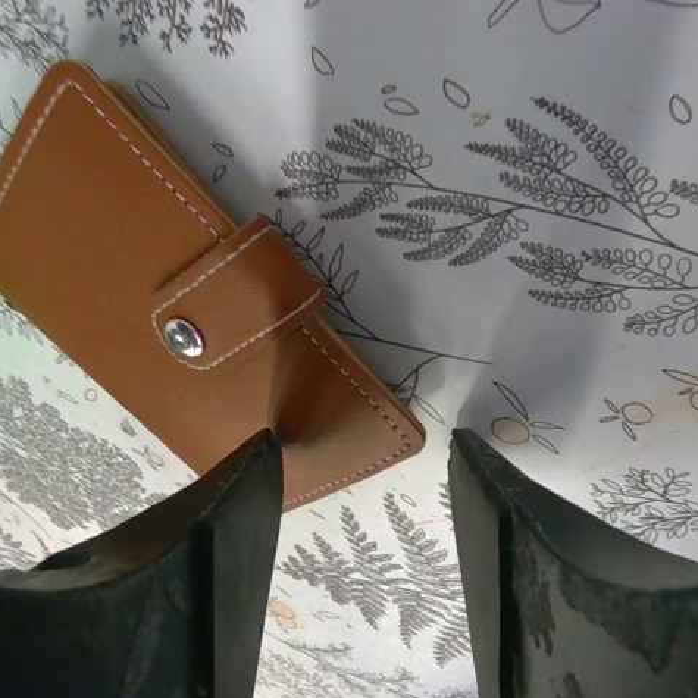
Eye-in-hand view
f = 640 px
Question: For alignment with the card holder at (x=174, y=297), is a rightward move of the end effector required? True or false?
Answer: false

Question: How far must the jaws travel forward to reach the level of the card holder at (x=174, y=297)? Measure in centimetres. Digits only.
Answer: 1.7

